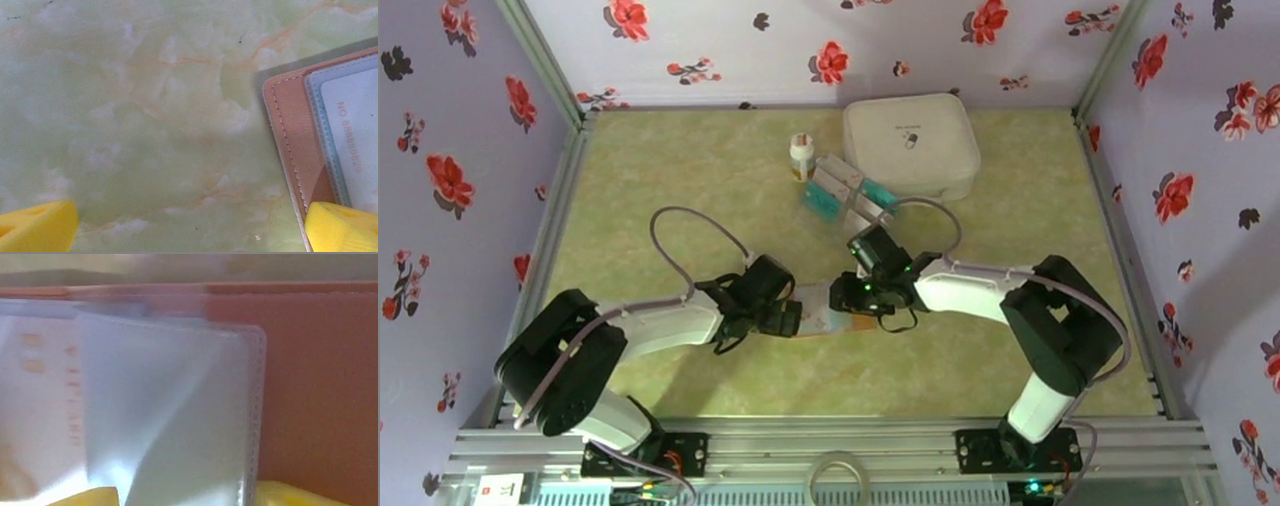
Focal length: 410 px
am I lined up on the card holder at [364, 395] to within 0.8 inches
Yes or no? no
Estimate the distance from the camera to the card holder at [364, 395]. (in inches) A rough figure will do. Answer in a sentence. Along the camera's viewing axis, the card holder at [364, 395] is 3 inches out.
